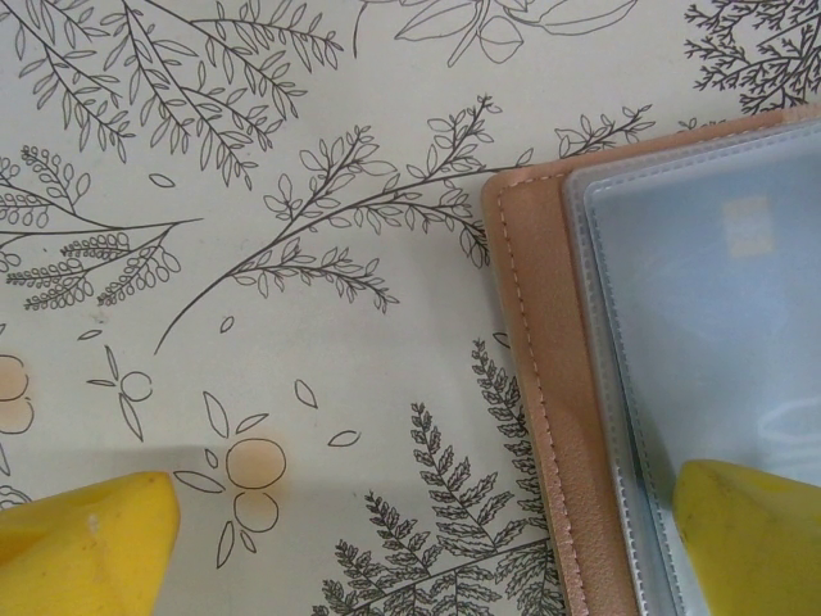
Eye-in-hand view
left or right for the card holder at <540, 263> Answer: Right.
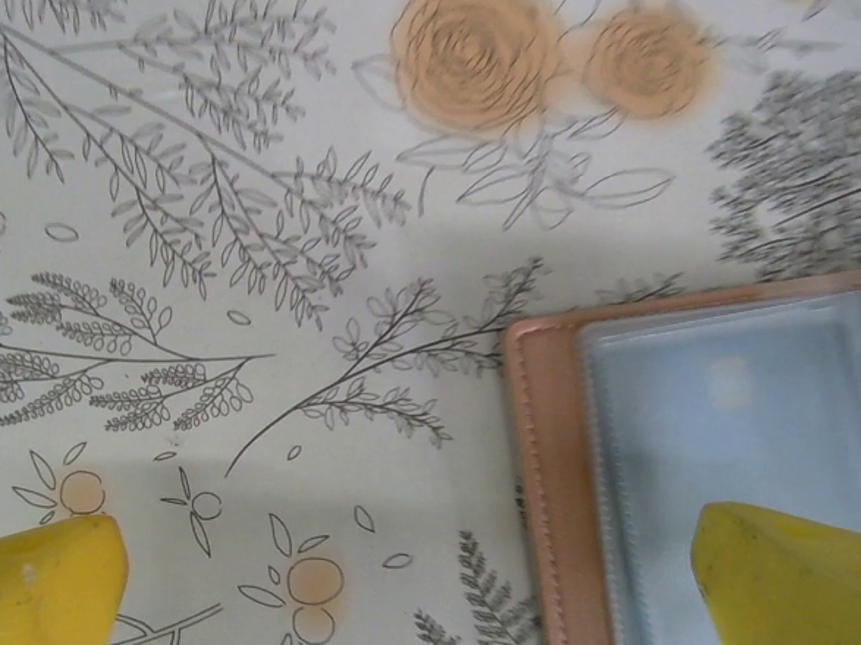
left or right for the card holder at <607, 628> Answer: Right.
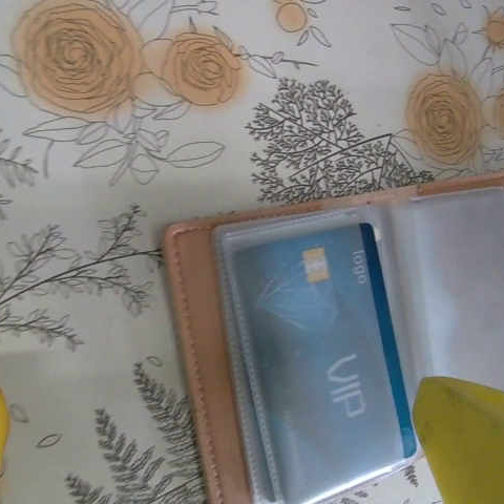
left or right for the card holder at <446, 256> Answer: Right.
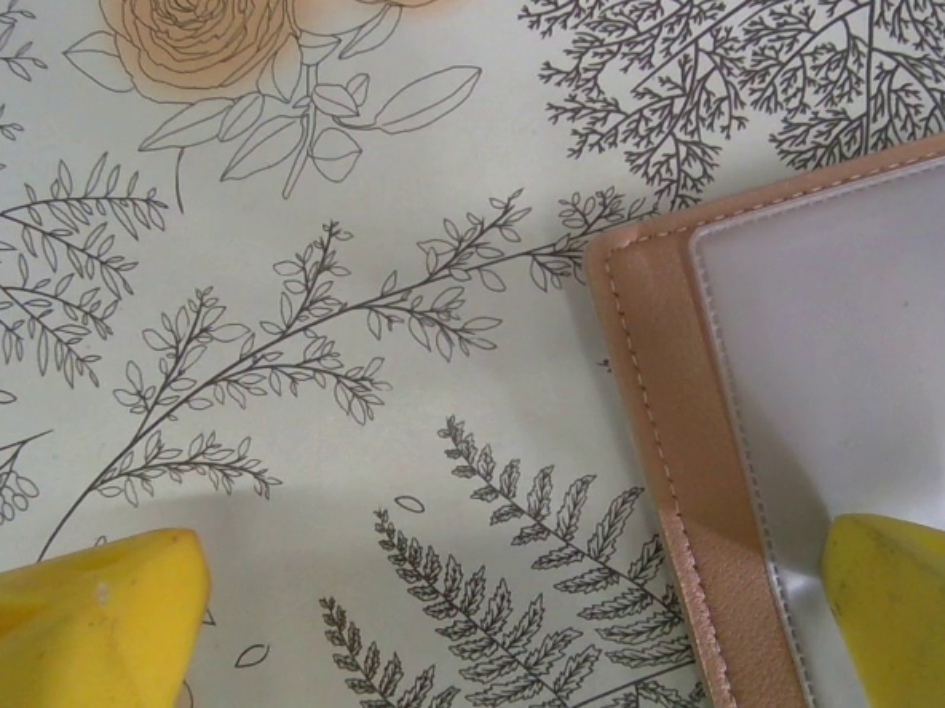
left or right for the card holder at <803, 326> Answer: Right.
